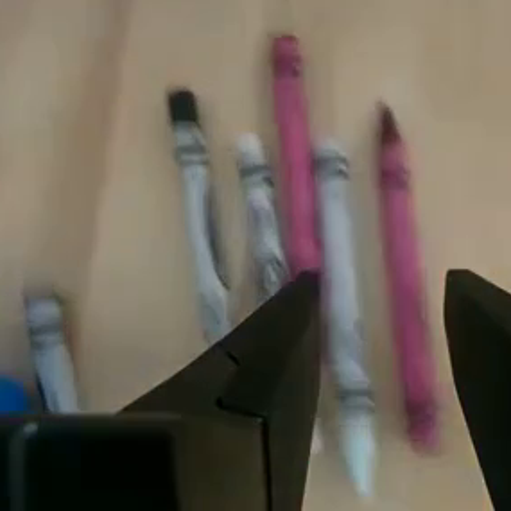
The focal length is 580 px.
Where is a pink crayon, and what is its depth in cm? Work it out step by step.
Pixel: (397, 207)
Opposite edges: (385, 106), (425, 449)
Size in the image = sqrt((425 - 385)^2 + (449 - 106)^2) = 345 px
True size: about 9.2 cm
Depth = focal length * true size / size in the image = 580 * 9.2 / 345 = 15.5 cm
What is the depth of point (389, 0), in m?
0.177
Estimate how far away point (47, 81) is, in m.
0.171
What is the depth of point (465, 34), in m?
0.175
